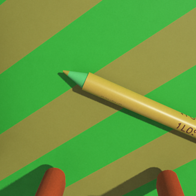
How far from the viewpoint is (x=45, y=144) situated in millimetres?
152

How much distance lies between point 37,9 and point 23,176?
10.8 cm

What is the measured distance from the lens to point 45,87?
0.138 metres

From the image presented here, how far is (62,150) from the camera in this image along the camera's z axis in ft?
0.501

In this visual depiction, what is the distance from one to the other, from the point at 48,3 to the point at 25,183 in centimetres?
11.7

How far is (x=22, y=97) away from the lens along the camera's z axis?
0.142 meters

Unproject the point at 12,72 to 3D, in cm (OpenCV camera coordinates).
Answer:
(-4.8, -1.4, 13.7)

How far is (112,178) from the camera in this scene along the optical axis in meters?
0.157

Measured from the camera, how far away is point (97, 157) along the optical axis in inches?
5.98

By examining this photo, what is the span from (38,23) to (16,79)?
0.113 ft

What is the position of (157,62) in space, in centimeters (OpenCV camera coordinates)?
(3.2, -1.9, 12.6)

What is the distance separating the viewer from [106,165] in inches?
6.05

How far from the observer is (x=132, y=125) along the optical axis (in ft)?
0.463

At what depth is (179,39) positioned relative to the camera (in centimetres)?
12.0

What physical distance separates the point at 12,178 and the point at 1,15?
0.104 m

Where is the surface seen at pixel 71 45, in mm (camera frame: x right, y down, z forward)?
(-14, -28, 128)
